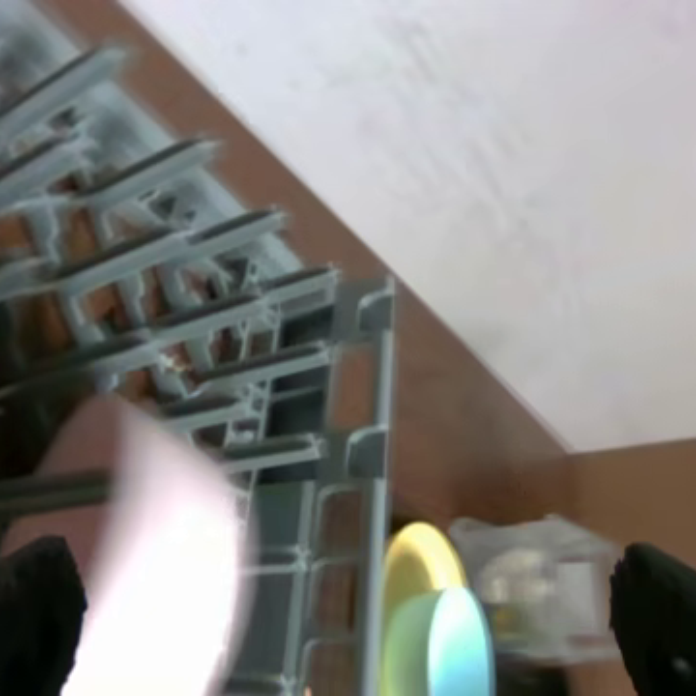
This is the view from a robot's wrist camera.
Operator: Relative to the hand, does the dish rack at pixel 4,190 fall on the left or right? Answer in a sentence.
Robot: In the photo, the dish rack at pixel 4,190 is found to the left of the gripper.
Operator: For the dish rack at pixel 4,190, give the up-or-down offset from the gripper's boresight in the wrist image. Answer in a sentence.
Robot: From the hand camera's perspective, the dish rack at pixel 4,190 is offset from the gripper centerline by 2.1 centimetres up.
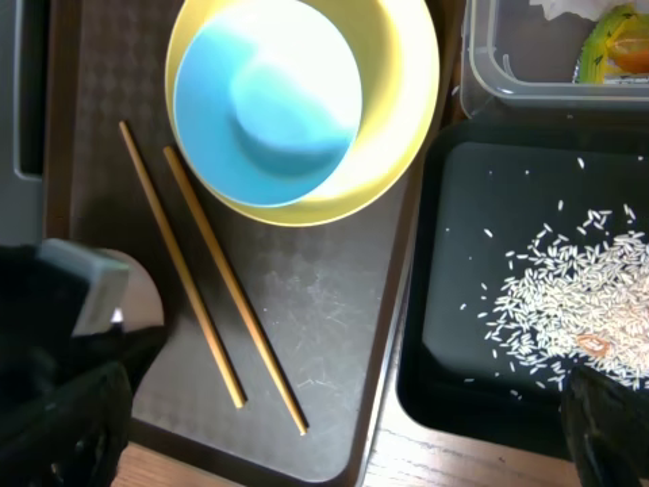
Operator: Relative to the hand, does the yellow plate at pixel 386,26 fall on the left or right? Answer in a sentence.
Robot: In the photo, the yellow plate at pixel 386,26 is found to the right of the gripper.
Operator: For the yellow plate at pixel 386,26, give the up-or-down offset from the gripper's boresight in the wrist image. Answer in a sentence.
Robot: From the hand camera's perspective, the yellow plate at pixel 386,26 is offset from the gripper centerline by 8.0 centimetres up.
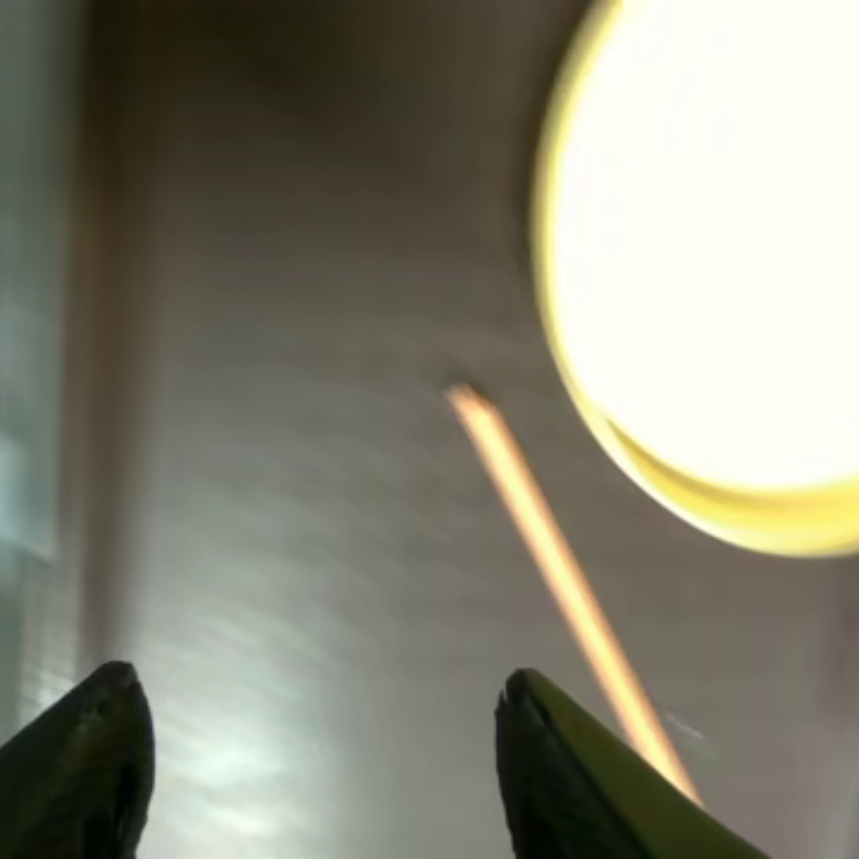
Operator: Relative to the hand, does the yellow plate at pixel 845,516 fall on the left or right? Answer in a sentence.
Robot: In the photo, the yellow plate at pixel 845,516 is found to the right of the gripper.
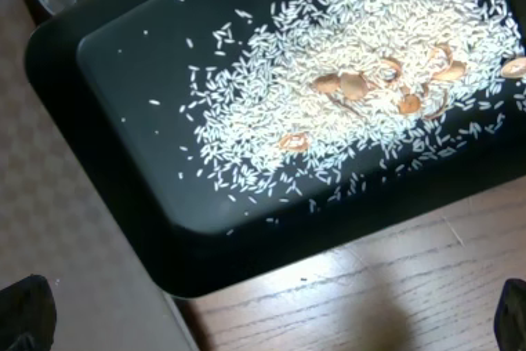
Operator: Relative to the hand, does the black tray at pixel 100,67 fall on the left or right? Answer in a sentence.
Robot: In the photo, the black tray at pixel 100,67 is found to the left of the gripper.
